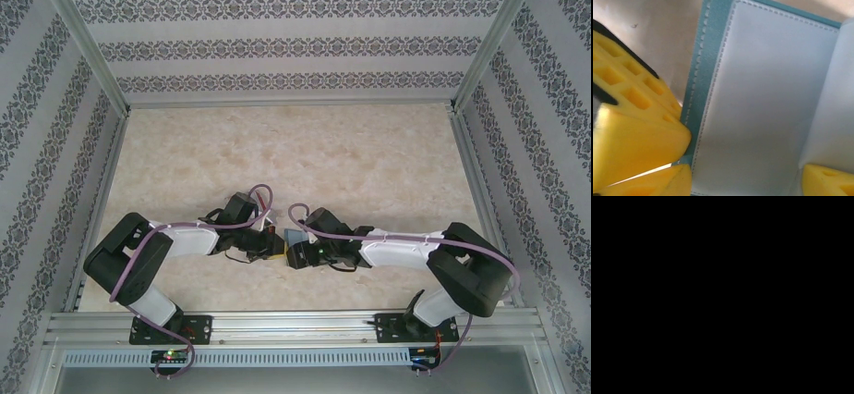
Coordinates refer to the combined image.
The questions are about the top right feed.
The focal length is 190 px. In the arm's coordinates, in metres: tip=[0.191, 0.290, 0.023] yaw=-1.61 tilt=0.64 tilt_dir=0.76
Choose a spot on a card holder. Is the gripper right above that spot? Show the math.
Card holder: at (771, 104)
Spot straight below the gripper: (748, 172)
Gap right in the picture ≈ 0.012 m
Gap up in the picture ≈ 0.034 m
Picture right, in the arm's axes = (cos(yaw), sin(yaw)) = (cos(-1.61), sin(-1.61)) = (-0.039, -0.999)
Picture up, in the arm's axes = (-sin(yaw), cos(yaw)) = (0.999, -0.039)
Move = gap right × picture right + gap up × picture up = 0.012 × (-0.039, -0.999) + 0.034 × (0.999, -0.039) = (0.033, -0.013) m
New position = tip + move = (0.191, 0.290) + (0.033, -0.013) = (0.224, 0.277) m
Length of the move = √(0.033² + (-0.013)²) = 0.035 m
Lined up (within 0.02 m)? 0.035 ≥ 0.02, so no
